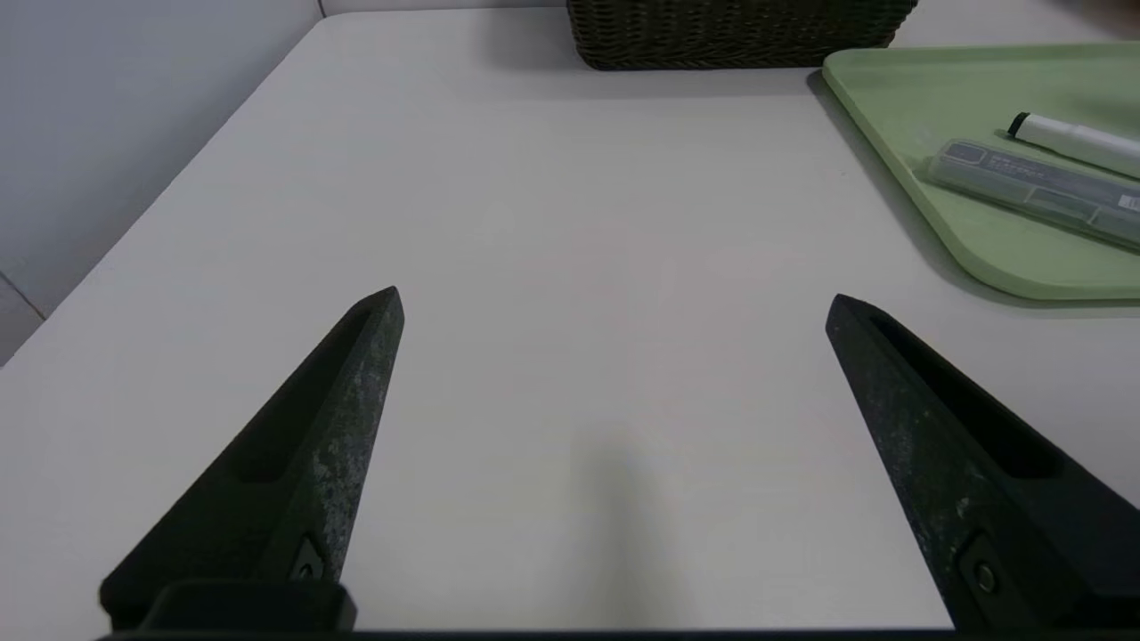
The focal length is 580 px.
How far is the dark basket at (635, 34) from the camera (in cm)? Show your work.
Actual size ≈ 23.4 cm
Edges: (574, 34), (893, 34)
Size in the image = 893 − 574 = 319 px
Depth = focal length × actual size / size in the image = 580 × 23.4 / 319 = 42.5 cm
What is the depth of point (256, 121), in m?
0.399
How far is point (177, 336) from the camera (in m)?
0.252
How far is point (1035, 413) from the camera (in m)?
0.209
